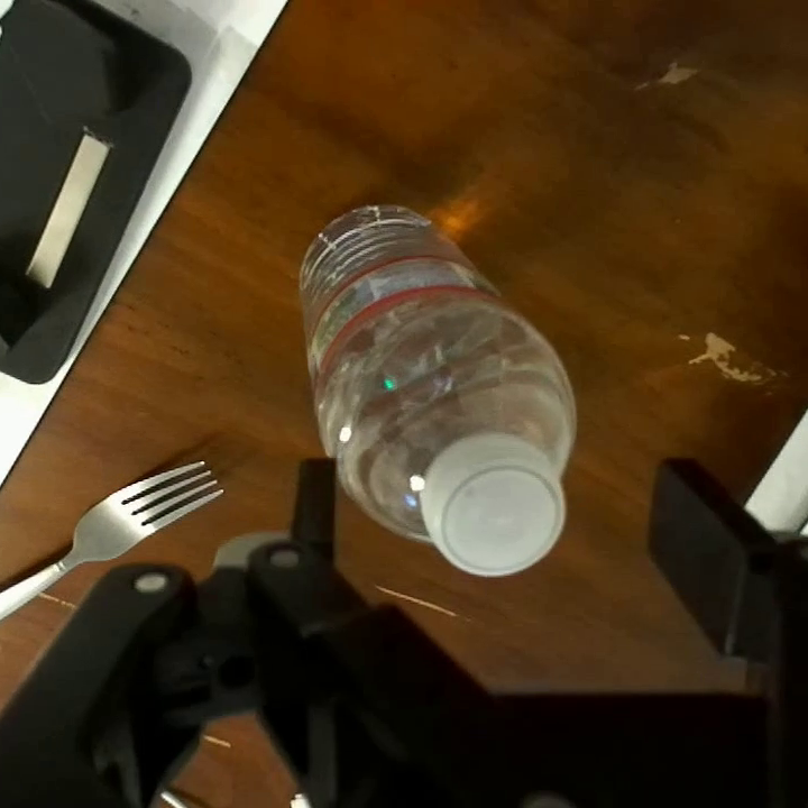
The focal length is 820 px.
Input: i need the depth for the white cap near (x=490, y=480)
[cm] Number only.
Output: 16.1
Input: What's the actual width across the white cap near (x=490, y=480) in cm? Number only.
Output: 2.8
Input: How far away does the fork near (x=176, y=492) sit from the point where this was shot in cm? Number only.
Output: 36.5
